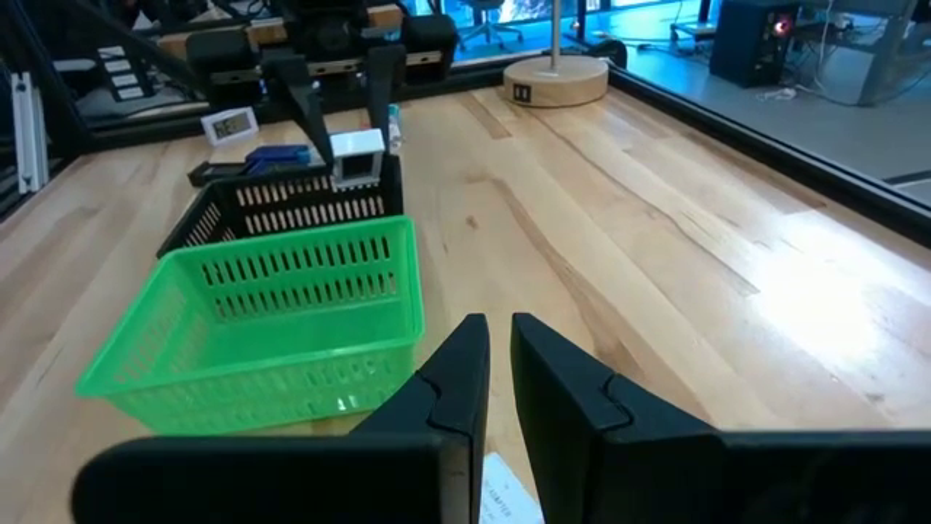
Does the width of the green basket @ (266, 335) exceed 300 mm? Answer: No.
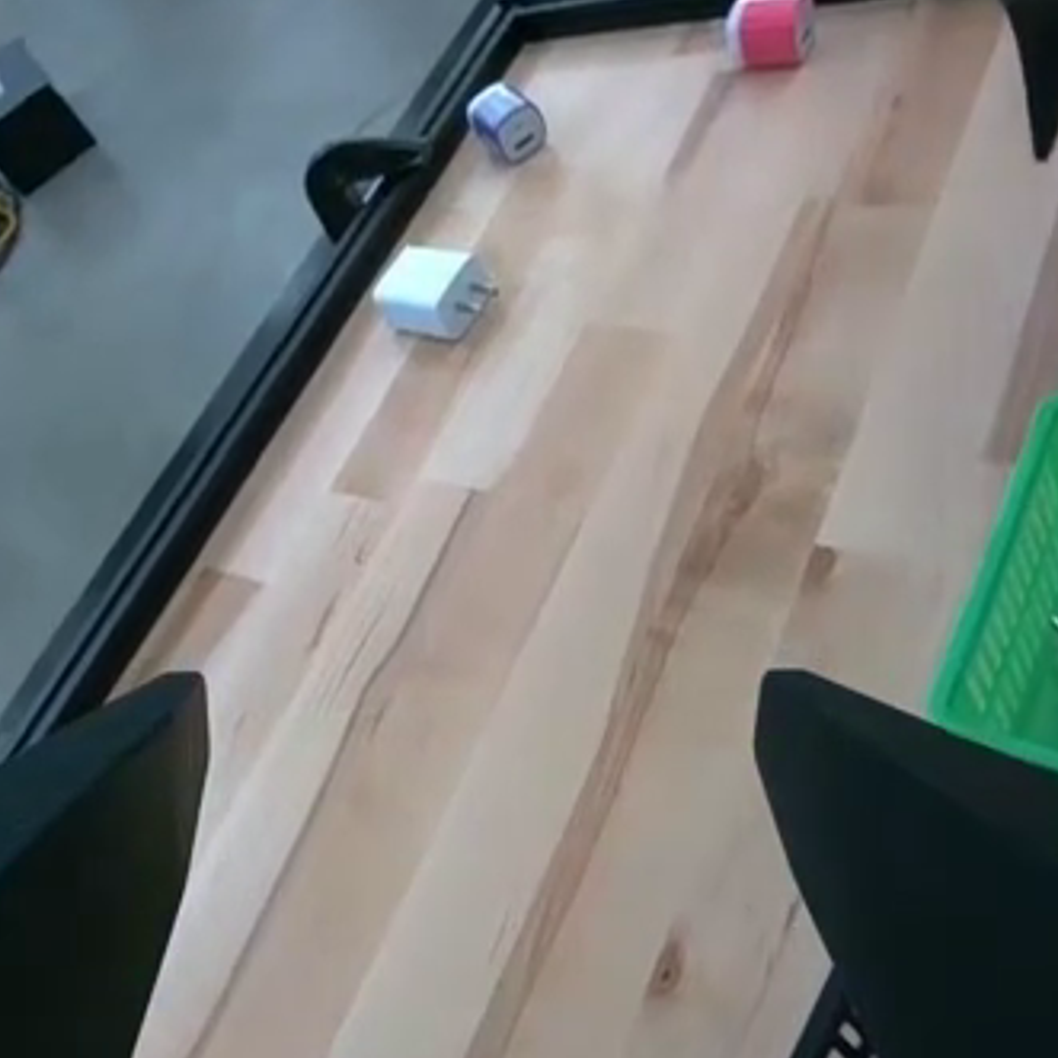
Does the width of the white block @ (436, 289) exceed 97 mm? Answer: No.
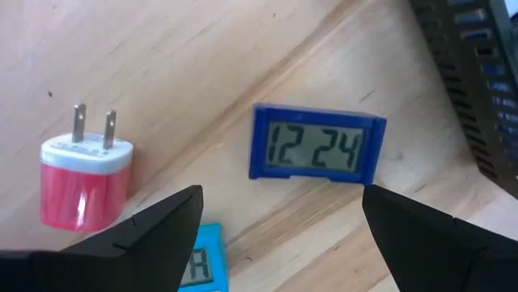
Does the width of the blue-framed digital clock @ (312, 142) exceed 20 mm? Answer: Yes.
